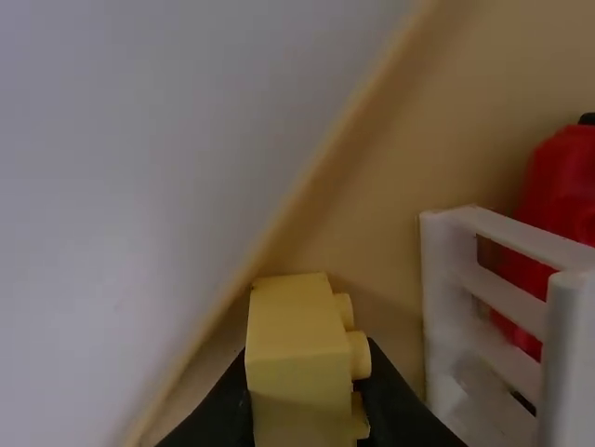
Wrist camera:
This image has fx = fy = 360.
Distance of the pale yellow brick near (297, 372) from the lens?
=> 6.4 centimetres
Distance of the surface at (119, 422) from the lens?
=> 10.6 centimetres
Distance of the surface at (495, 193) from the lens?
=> 9.5 centimetres
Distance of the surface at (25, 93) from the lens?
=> 7.7 centimetres
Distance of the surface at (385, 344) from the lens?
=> 10.5 centimetres
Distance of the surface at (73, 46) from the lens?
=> 7.6 centimetres
